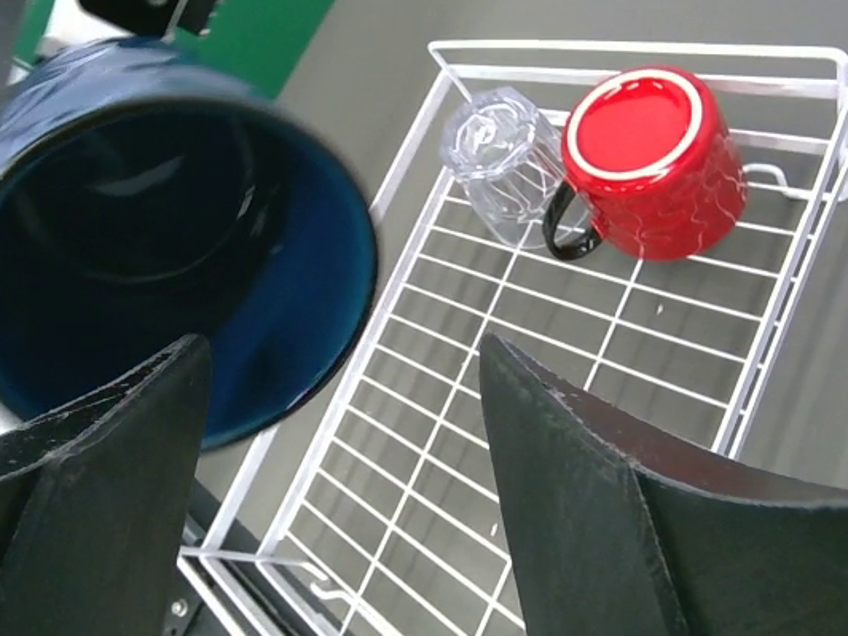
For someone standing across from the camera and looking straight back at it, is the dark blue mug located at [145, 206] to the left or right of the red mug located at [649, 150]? right
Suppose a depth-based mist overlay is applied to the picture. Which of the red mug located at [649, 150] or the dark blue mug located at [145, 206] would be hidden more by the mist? the red mug
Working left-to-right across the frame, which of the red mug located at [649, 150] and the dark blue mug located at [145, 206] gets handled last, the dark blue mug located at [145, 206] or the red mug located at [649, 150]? the red mug
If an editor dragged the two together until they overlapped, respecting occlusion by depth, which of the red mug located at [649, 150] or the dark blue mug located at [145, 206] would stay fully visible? the dark blue mug
